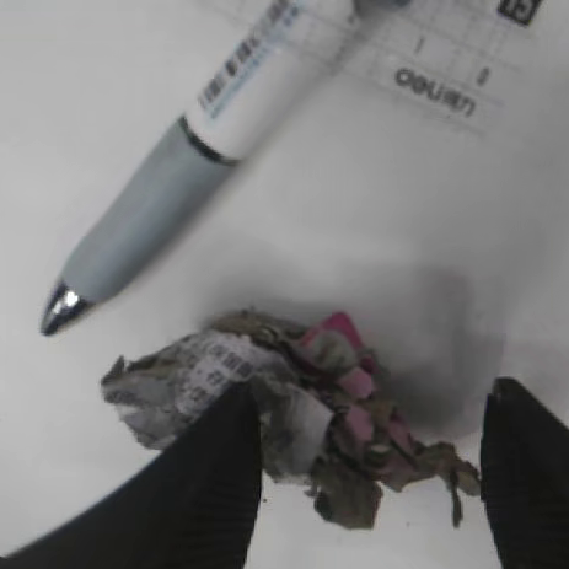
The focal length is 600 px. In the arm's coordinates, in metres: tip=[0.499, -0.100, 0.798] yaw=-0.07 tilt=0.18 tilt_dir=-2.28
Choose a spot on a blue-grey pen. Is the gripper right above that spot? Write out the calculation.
Blue-grey pen: at (266, 74)
Where the gripper would land: (367, 398)
Gap right in the image: about -0.016 m
Gap up in the image: about 0.062 m
Image right, in the arm's axes = (cos(yaw), sin(yaw)) = (cos(-0.07), sin(-0.07)) = (0.998, -0.070)
Image up, in the arm's axes = (-sin(yaw), cos(yaw)) = (0.070, 0.998)
Move = gap right * image right + gap up * image up = -0.016 * (0.998, -0.070) + 0.062 * (0.070, 0.998) = (-0.012, 0.063) m
New position = tip + move = (0.499, -0.100) + (-0.012, 0.063) = (0.487, -0.037) m
Length of the move = sqrt((-0.012)^2 + 0.063^2) = 0.064 m
Lined up (within 0.02 m)? 0.064 >= 0.02, so no
